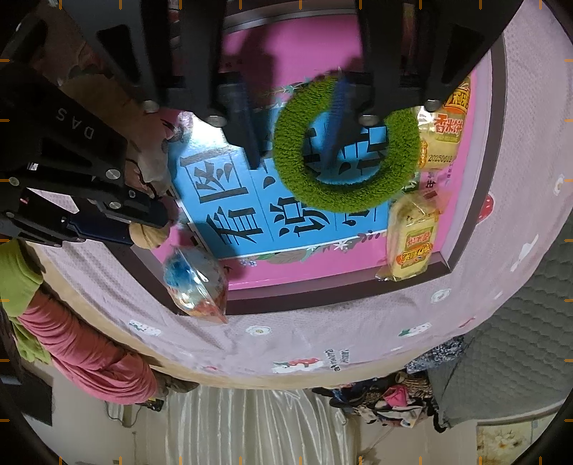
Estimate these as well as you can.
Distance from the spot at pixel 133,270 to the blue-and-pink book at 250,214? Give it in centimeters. 12.8
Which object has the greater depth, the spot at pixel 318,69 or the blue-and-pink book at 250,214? blue-and-pink book at 250,214
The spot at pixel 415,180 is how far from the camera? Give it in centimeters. 14.6
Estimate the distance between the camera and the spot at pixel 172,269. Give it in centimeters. 14.6
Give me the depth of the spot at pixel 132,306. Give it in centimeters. 25.4
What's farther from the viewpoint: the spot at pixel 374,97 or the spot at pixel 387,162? spot at pixel 387,162
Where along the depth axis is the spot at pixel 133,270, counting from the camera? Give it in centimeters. 16.6
